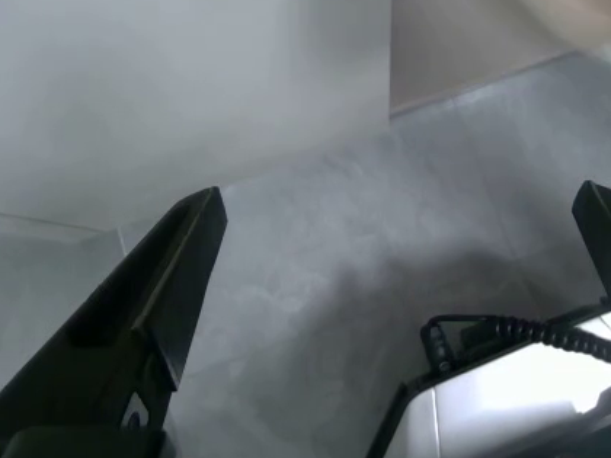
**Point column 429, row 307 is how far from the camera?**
66.6cm

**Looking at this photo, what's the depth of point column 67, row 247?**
62.3cm

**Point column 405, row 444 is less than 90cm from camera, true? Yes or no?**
Yes

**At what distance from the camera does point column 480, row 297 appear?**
65.6cm

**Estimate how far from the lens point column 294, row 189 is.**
71.1cm

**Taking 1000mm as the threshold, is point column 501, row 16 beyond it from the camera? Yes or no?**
No

